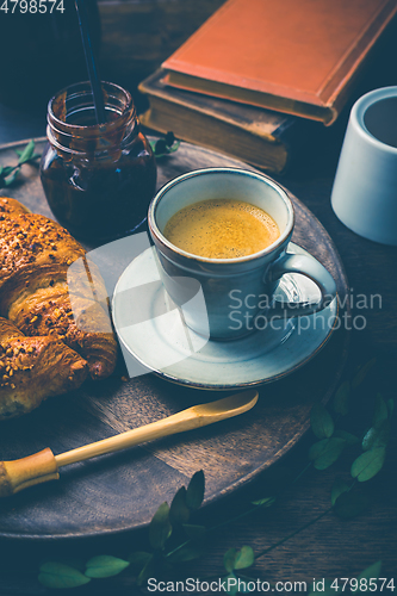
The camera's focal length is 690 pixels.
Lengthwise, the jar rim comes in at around 5.9 cm.
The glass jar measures 7.9 cm across.
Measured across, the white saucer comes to 13.2 cm.
